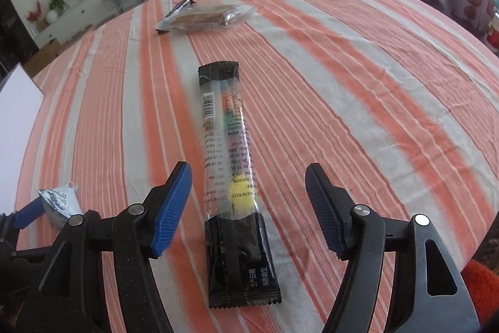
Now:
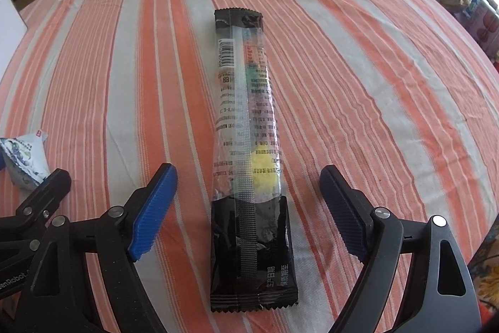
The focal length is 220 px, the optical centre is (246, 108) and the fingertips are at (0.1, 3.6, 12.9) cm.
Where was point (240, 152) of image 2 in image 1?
[221, 183]
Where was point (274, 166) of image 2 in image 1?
[249, 190]
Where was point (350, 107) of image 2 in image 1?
[318, 130]
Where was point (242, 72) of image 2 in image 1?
[220, 120]
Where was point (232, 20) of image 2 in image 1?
[212, 74]
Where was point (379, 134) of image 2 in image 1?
[348, 149]
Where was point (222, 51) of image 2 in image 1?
[204, 104]
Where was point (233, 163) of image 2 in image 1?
[216, 192]
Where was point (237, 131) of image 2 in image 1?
[218, 167]
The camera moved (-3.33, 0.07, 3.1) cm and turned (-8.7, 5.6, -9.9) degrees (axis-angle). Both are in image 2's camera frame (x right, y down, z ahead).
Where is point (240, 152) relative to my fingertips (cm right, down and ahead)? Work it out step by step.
Same point in image 1: (221, 183)
Lens distortion: small
Corrected for the turn = (221, 183) rotated by (8.7, -5.6, 9.9) degrees = (191, 141)
Parallax in x = 191 − 240 = -49 px
Pixels from centre = 191 − 246 = -55 px
Depth = (focal length × move right − pixels from centre × move ahead) / parallax = (220 × (-3.33) − (-55) × 3.1) / (-49) = (-732.6 − (-170.5)) / (-49) = -562.1 / (-49) = 11.5 cm
Right of the camera = (x − centre x) × depth / focal length = (240 − 246) × 11.5 / 220 = -0.3 cm
Down from the camera = (y − centre y) × depth / focal length = (152 − 108) × 11.5 / 220 = 2.3 cm
From the fingertips = (right, down, depth) − fingertips = (-0.3, 2.3, 11.5) − (0.1, 3.6, 12.9) = (-0.4, -1.3, -1.4) cm
Is that point where the fingertips would close? maybe
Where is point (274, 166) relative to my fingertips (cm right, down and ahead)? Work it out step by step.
Same point in image 1: (249, 190)
Lens distortion: small
Corrected for the turn = (249, 190) rotated by (8.7, -5.6, 9.9) degrees = (217, 152)
Parallax in x = 217 − 274 = -57 px
Pixels from centre = 217 − 246 = -29 px
Depth = (focal length × move right − pixels from centre × move ahead) / parallax = (220 × (-3.33) − (-29) × 3.1) / (-57) = (-732.6 − (-89.9)) / (-57) = -642.7 / (-57) = 11.3 cm
Right of the camera = (x − centre x) × depth / focal length = (274 − 246) × 11.3 / 220 = 1.4 cm
Down from the camera = (y − centre y) × depth / focal length = (166 − 108) × 11.3 / 220 = 3.0 cm
From the fingertips = (right, down, depth) − fingertips = (1.4, 3.0, 11.3) − (0.1, 3.6, 12.9) = (1.3, -0.6, -1.6) cm
Is that point where the fingertips would close? yes
